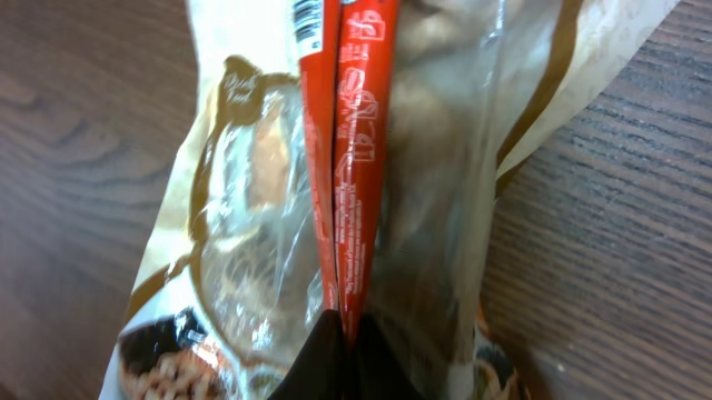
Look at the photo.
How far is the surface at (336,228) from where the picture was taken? About 8.5 cm.
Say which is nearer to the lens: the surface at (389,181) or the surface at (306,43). Should be the surface at (306,43).
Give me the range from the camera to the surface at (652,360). Roughly 9.7 cm.
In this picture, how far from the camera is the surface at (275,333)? 11.6 cm or so.
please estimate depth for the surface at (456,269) Somewhere near 11.0 cm.
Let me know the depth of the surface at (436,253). Maybe 11.2 cm.
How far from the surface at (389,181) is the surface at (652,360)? approx 8.7 cm
